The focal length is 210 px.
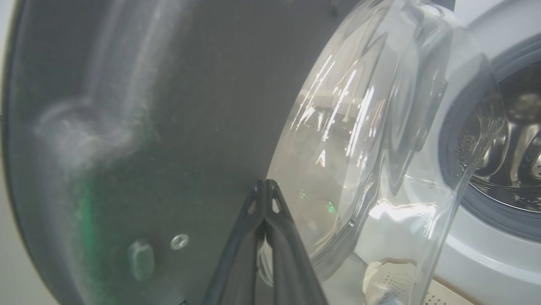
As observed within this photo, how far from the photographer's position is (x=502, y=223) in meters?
0.33

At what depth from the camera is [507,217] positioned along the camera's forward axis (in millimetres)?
327

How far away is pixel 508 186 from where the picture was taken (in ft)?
1.04

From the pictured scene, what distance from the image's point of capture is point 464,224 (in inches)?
14.43

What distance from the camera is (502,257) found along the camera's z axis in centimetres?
34.1

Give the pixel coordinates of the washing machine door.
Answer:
(168, 106)

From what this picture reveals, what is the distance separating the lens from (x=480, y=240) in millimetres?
357
